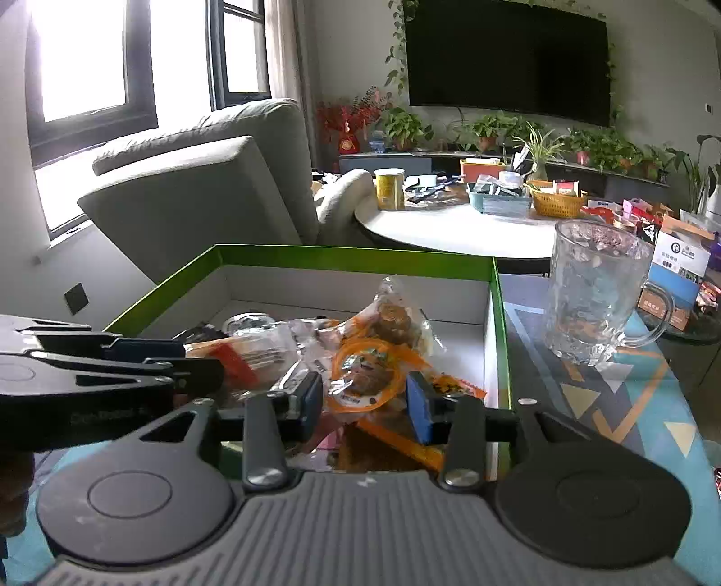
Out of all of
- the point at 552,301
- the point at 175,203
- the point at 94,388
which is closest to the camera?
the point at 94,388

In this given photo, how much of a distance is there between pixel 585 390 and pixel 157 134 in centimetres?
83.6

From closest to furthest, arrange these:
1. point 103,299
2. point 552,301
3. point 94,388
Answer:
point 94,388 → point 552,301 → point 103,299

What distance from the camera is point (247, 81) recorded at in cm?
183.3

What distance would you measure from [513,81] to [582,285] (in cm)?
245.8

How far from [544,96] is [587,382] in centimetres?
253.1

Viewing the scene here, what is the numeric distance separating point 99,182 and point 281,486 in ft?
2.818

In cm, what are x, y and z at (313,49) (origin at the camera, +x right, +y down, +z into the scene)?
(-38.5, -190.8, 199.6)

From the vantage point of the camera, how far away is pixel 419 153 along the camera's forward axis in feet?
7.140

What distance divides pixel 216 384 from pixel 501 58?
8.625ft

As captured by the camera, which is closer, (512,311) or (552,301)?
(552,301)

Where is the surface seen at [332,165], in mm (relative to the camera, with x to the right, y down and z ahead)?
(-243, -1034, 2410)

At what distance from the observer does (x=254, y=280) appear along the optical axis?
0.333 meters

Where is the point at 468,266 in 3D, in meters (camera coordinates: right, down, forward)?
(0.086, -0.028, 0.264)

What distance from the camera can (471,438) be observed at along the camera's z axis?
0.233ft

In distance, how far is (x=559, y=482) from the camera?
0.160 feet

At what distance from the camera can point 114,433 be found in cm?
9.0

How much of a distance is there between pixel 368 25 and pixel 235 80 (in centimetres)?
107.5

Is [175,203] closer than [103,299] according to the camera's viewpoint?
Yes

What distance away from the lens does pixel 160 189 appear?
54.3 centimetres

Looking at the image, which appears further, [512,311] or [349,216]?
[349,216]

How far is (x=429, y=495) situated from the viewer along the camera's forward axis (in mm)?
51

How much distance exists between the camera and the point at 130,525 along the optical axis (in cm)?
3.5
